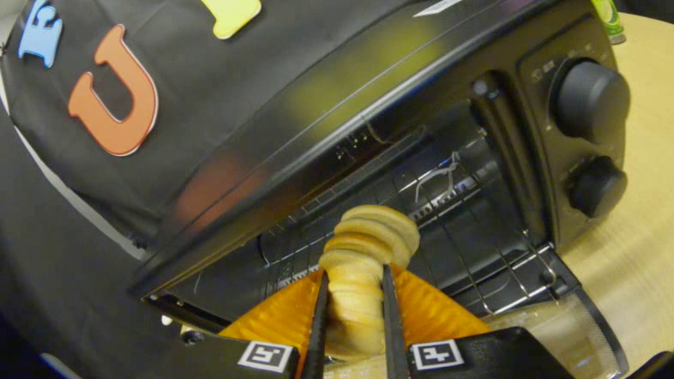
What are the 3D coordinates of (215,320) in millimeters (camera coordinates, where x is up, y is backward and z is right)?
(-131, -193, -105)

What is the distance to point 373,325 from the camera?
10.1 cm

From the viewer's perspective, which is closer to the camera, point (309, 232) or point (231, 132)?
point (309, 232)

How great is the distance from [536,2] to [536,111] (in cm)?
5.0

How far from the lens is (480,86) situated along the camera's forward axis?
7.7 centimetres

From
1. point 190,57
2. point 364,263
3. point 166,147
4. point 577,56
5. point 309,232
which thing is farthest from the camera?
point 166,147

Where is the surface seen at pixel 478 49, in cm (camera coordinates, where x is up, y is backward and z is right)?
(4.9, -6.7, 4.4)

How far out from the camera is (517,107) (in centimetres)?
8.0

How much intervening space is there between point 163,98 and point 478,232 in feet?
2.072

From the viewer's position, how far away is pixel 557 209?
0.113m

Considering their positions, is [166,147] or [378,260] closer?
[378,260]

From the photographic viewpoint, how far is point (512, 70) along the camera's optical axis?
2.76 inches

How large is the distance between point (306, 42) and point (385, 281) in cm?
49.6

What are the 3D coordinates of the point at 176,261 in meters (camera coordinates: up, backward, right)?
(-0.044, -0.118, -0.082)

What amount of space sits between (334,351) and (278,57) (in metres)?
0.528

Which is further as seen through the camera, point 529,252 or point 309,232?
point 309,232

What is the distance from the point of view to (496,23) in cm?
6.3

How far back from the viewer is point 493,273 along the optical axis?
0.537 feet

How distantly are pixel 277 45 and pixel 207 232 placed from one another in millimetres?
482

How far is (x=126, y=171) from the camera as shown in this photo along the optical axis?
1.854ft

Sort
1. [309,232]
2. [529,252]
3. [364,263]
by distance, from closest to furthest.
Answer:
[364,263]
[529,252]
[309,232]

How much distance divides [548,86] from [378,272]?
0.121 m

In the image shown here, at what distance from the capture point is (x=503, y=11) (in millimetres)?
64
